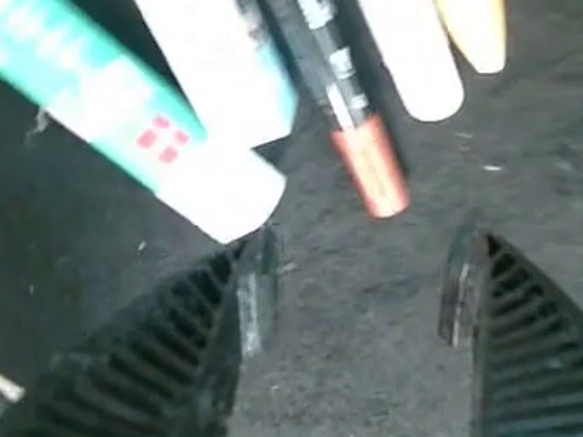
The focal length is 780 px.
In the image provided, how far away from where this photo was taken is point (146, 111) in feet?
0.517

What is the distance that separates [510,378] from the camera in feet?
0.311

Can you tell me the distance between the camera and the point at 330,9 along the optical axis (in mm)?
156

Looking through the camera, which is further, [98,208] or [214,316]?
[98,208]

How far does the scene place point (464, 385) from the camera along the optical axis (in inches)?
8.75

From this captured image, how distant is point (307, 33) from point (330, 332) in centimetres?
9.2

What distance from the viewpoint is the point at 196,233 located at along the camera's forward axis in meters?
0.203

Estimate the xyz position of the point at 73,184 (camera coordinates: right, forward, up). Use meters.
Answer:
(-0.054, 0.198, 0.009)

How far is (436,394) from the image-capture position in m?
0.225

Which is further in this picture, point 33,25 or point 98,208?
point 98,208

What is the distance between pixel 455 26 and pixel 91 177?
3.80 inches

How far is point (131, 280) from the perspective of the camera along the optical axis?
21.4 centimetres

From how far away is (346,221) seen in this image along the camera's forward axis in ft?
0.639

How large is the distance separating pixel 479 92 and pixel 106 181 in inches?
3.67

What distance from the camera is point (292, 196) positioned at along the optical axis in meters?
0.193

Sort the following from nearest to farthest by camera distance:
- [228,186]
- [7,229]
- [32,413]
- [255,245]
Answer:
[32,413], [255,245], [228,186], [7,229]

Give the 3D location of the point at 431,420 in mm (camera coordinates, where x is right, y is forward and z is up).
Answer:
(40, 231, -58)

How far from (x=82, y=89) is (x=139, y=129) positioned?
1.3 cm

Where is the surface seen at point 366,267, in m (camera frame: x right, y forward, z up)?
(0.019, 0.202, -0.013)

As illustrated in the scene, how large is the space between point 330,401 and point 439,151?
88 millimetres

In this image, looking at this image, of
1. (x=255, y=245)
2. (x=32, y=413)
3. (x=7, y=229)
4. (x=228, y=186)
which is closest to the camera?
(x=32, y=413)
